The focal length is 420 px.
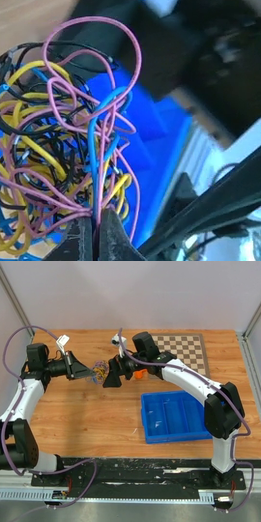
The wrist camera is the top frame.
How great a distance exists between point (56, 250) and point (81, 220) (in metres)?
0.027

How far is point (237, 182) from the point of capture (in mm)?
181

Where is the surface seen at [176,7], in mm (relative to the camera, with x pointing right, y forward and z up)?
(21, 205, 58)

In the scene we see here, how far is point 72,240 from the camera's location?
10.5 cm

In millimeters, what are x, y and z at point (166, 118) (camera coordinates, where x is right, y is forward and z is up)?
(57, 689, 18)

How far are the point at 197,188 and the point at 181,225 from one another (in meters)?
0.694

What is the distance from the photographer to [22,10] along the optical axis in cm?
51.1

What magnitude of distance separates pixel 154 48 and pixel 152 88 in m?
0.024

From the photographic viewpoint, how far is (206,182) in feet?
2.992

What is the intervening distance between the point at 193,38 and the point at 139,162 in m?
0.389

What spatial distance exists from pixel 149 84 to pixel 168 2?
0.046 metres

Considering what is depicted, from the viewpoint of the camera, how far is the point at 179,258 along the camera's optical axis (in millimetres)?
703

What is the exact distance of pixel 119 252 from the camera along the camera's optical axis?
98 mm

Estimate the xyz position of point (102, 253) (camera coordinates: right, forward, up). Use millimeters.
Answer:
(-7, 97, -29)

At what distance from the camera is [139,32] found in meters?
0.220

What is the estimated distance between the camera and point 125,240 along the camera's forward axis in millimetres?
108

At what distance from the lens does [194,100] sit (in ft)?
0.738
